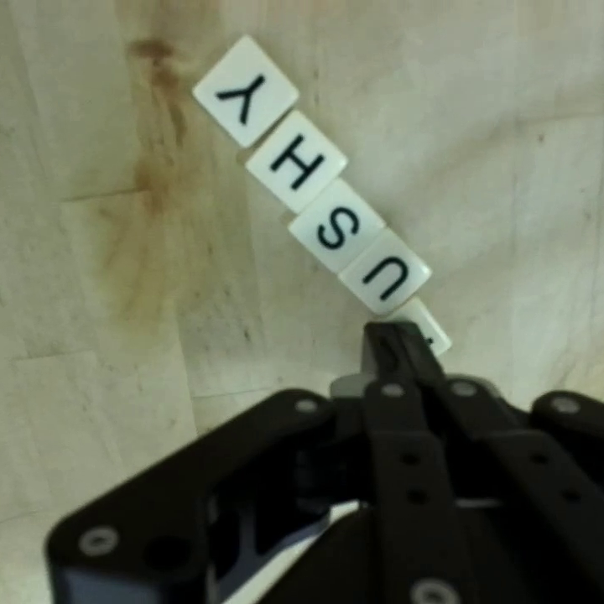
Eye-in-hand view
the separate tile near (337,225) width, estimated: 2 cm.
